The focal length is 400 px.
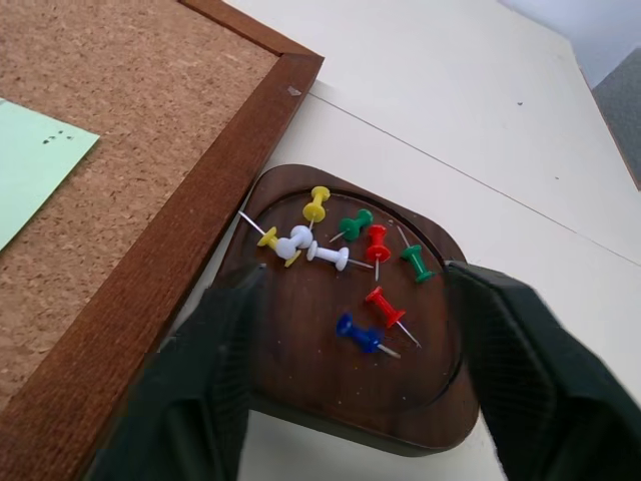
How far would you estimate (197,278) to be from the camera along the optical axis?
110mm

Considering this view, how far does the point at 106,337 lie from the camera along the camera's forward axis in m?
0.088

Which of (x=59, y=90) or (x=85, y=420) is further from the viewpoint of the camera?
(x=59, y=90)

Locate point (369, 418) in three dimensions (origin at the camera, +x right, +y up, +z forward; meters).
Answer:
(0.015, -0.050, 0.109)

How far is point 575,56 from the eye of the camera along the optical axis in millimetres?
486

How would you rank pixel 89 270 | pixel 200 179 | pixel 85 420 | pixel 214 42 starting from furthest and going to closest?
pixel 214 42 > pixel 200 179 > pixel 89 270 > pixel 85 420

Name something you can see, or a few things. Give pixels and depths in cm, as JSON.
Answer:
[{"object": "dark brown tray", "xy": [402, 426], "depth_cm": 11.1}]

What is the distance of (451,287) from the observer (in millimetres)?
104

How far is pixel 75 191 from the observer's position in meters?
0.108

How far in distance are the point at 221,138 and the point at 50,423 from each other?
0.098 meters

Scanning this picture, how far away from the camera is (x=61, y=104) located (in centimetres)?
12.3

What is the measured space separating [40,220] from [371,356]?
0.328 ft

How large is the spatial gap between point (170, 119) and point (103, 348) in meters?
0.084

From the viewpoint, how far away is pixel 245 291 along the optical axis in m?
0.092

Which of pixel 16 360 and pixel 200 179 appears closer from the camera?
pixel 16 360

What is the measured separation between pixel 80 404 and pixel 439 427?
9.5cm

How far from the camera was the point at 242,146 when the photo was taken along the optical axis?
140 mm

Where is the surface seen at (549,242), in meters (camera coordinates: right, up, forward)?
(0.131, -0.001, 0.218)
